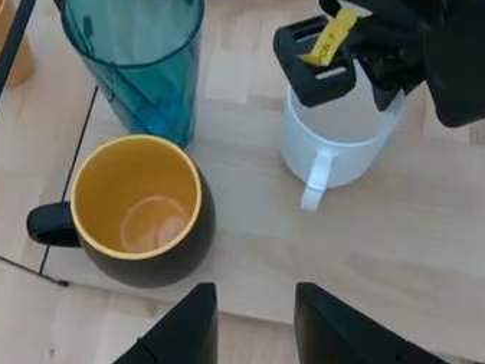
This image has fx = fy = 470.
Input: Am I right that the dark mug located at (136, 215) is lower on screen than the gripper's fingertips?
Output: no
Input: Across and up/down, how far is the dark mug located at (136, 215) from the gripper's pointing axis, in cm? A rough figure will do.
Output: left: 8 cm, then down: 7 cm
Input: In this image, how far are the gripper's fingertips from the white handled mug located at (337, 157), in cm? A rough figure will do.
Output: approx 26 cm
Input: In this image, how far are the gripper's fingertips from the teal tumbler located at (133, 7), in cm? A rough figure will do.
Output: approx 30 cm
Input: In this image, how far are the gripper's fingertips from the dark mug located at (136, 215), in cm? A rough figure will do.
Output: approx 31 cm
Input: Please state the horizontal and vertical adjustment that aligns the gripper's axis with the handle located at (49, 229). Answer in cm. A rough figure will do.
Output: left: 13 cm, then down: 6 cm
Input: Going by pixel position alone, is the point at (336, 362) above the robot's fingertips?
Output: no
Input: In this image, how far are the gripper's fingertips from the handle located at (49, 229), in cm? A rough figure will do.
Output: approx 25 cm
